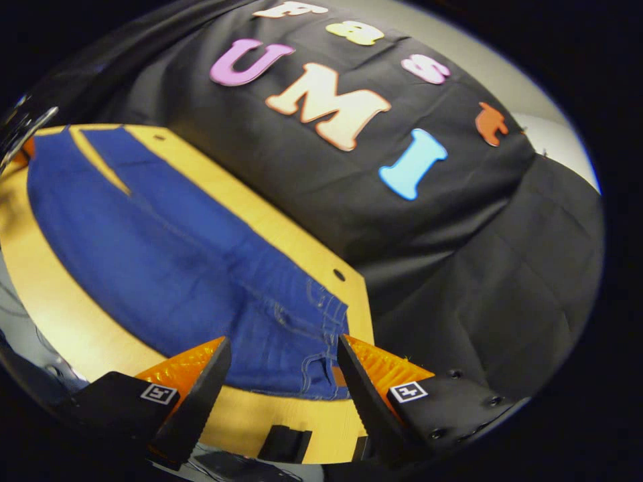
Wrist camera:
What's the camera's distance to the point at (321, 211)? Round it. 75 cm.
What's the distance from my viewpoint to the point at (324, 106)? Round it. 58 cm.
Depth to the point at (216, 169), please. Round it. 66 cm.
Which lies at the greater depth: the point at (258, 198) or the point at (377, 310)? The point at (377, 310).
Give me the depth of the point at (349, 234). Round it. 79 cm.
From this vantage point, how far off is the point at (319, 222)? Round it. 77 cm.
